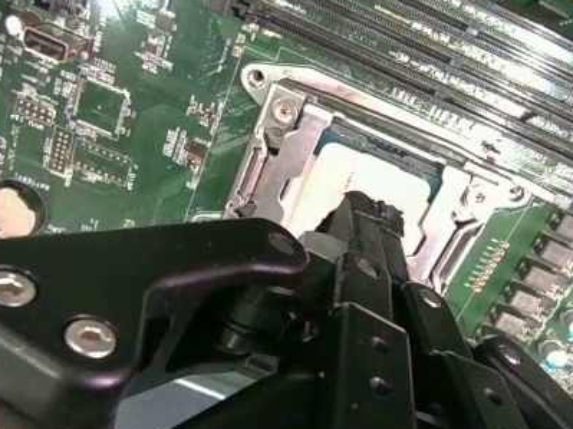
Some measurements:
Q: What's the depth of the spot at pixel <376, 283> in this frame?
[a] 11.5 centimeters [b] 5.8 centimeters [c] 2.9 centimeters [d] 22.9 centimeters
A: [a] 11.5 centimeters
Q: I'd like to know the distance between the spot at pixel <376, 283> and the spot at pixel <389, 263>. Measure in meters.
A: 0.018 meters
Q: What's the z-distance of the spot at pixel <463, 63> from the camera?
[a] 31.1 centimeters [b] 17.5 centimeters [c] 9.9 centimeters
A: [b] 17.5 centimeters
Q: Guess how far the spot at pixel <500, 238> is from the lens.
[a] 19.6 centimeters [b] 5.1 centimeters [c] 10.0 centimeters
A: [a] 19.6 centimeters
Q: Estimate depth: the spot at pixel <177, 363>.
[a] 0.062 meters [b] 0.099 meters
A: [b] 0.099 meters
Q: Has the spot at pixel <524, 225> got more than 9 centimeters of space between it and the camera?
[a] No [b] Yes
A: [b] Yes
